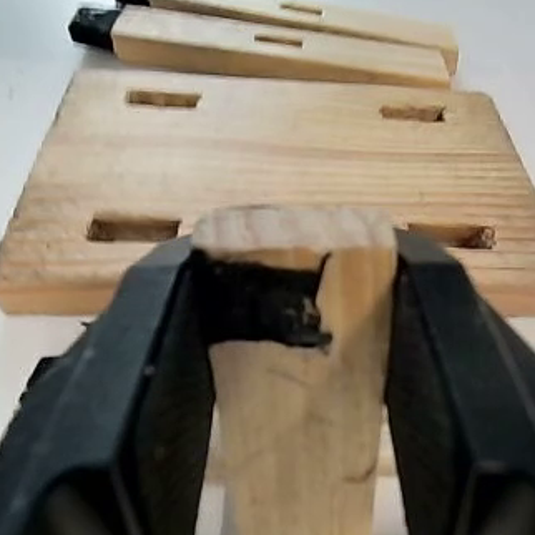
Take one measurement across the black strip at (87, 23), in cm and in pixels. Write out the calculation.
True size ≈ 2.7 cm
Opposite edges: (71, 20), (112, 29)
Apparent size = √((112 - 71)² + (29 - 20)²) = 42 px
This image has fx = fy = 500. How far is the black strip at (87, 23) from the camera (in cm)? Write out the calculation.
Depth = focal length · true size / apparent size = 500 · 2.7 / 42 = 32.1 cm
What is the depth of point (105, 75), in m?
0.272
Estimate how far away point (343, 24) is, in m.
0.333
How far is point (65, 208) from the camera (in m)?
0.209
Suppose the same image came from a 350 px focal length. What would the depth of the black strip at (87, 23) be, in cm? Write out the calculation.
Depth = focal length · true size / apparent size = 350 · 2.7 / 42 = 22.5 cm
